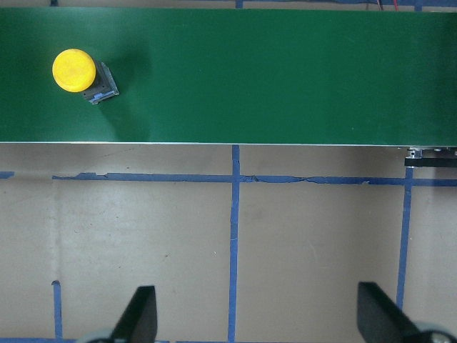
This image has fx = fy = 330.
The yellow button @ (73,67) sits 31.2 centimeters from the camera.
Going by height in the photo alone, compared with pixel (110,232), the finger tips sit lower.
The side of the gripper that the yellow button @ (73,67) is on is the left.
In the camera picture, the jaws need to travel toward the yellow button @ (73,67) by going up.
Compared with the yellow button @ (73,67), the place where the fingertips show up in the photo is lower.
